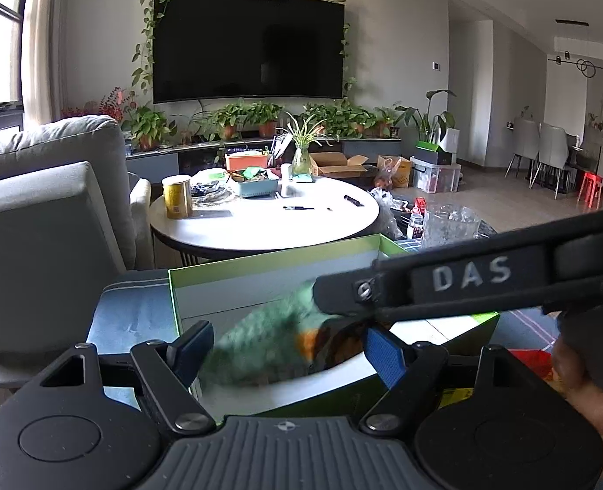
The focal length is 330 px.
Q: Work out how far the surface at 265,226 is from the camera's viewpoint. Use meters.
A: 0.864
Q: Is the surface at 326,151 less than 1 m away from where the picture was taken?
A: no
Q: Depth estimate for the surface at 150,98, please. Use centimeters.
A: 204.8
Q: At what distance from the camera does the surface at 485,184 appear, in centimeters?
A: 331.7
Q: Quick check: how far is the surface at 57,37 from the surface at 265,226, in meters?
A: 2.169
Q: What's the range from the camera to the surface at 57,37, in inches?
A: 55.6
